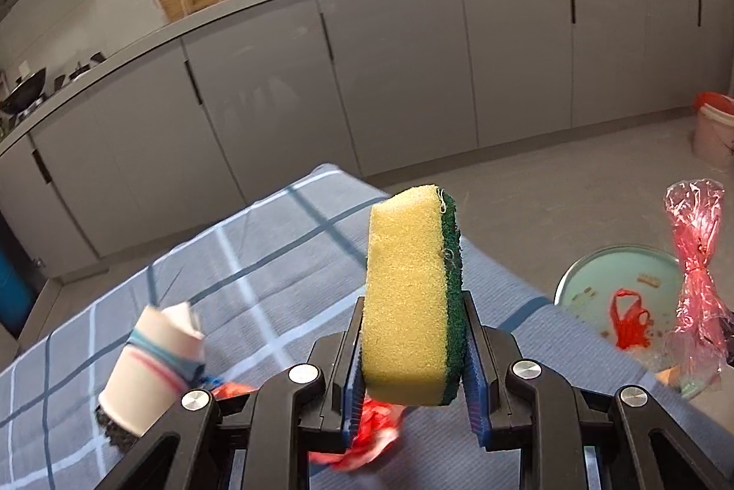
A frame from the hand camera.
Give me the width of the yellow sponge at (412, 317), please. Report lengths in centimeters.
2.7

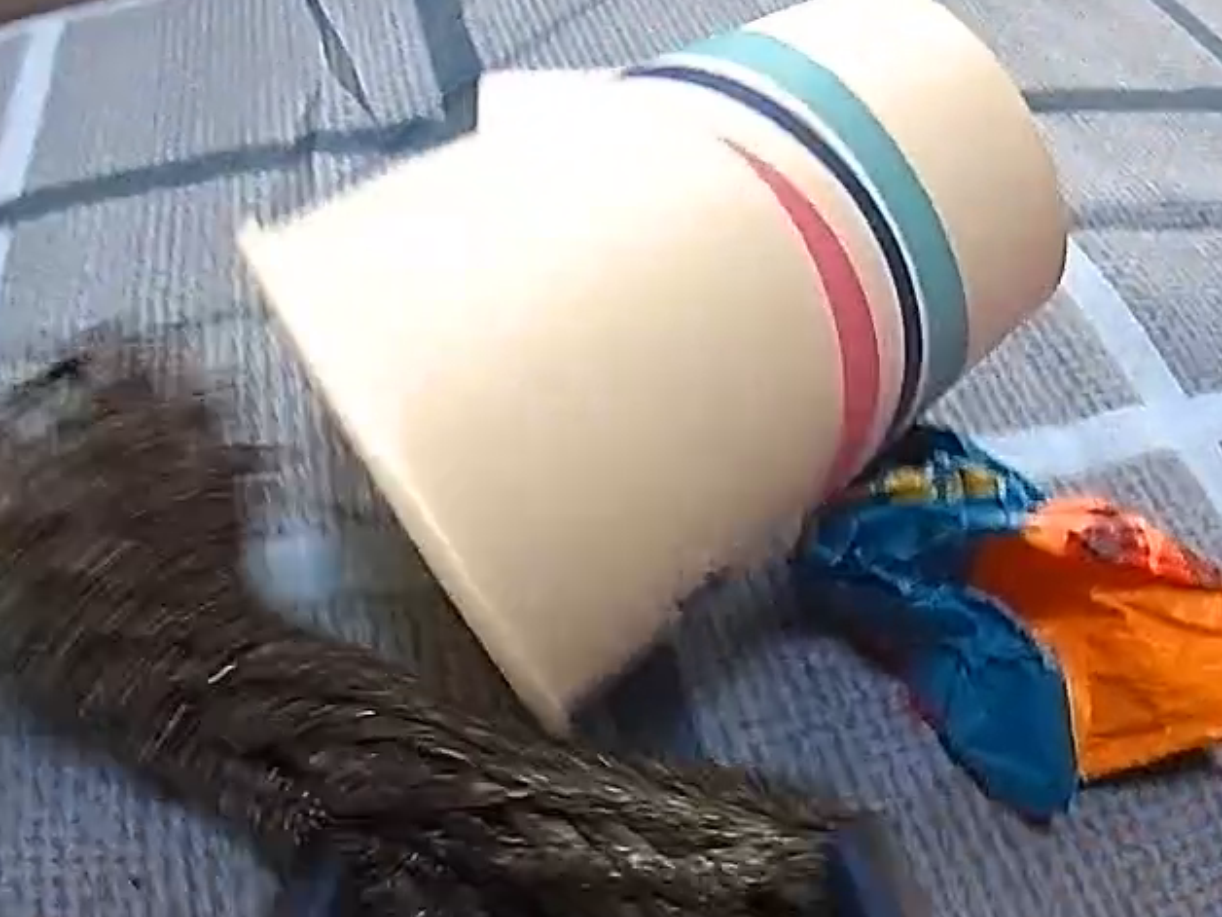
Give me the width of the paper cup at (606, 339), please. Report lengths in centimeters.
5.4

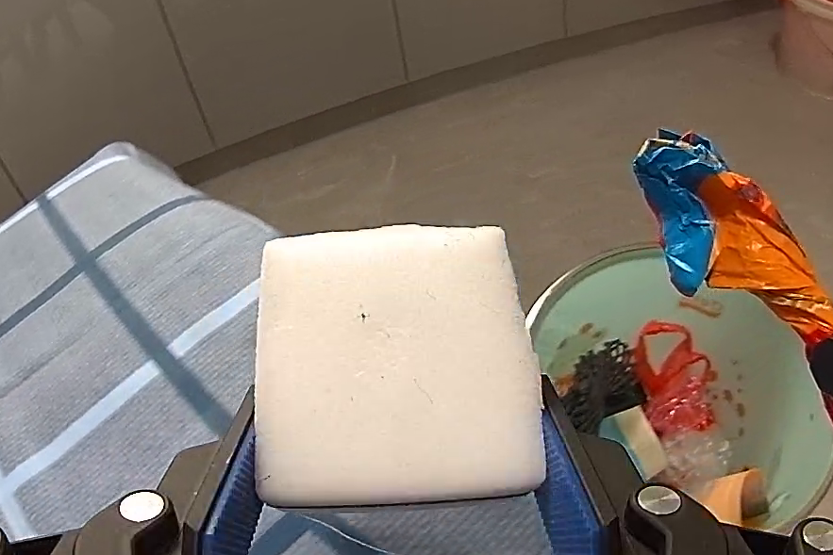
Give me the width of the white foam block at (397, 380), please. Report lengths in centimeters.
5.3

